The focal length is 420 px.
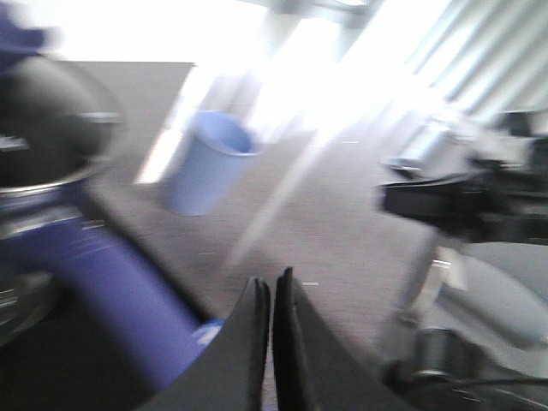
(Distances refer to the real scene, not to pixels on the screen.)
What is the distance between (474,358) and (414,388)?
0.100m

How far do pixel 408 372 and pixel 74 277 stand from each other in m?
0.403

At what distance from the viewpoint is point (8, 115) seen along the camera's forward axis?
0.757 ft

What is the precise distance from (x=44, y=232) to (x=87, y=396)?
0.493 ft

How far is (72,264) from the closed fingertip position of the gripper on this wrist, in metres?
0.136

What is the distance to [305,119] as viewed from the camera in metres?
0.989

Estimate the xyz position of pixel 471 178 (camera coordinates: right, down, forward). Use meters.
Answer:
(0.182, -0.009, 0.393)

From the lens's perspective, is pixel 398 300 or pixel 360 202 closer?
pixel 398 300

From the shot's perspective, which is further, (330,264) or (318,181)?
(318,181)

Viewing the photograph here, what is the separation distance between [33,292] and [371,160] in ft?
2.684

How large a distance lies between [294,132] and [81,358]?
0.654 metres

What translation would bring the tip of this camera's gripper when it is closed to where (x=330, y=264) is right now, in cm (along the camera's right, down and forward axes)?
(7.8, 7.3, 47.2)

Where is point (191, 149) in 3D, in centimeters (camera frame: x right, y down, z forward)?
(-8.9, -4.2, 45.5)

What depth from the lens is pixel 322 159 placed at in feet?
2.806

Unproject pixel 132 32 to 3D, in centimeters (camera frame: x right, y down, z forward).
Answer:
(-23.5, -25.9, 70.4)

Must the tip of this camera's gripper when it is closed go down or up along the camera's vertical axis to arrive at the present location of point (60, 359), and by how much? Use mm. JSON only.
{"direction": "down", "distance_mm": 90}

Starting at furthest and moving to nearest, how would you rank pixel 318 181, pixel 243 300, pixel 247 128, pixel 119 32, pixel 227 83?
pixel 227 83 > pixel 318 181 > pixel 119 32 > pixel 247 128 > pixel 243 300

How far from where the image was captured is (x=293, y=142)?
0.845 m

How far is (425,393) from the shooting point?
1.450 feet

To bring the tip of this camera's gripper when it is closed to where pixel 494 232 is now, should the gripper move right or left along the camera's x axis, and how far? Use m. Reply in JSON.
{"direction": "right", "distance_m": 0.186}

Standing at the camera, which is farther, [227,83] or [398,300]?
[227,83]

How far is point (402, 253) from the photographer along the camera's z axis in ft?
2.379

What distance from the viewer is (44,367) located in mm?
297

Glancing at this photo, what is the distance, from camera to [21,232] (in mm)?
210

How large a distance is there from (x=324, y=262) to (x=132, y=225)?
0.266m

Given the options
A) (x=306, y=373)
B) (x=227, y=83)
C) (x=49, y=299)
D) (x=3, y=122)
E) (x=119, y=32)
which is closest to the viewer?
(x=306, y=373)

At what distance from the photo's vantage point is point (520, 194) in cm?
36.2
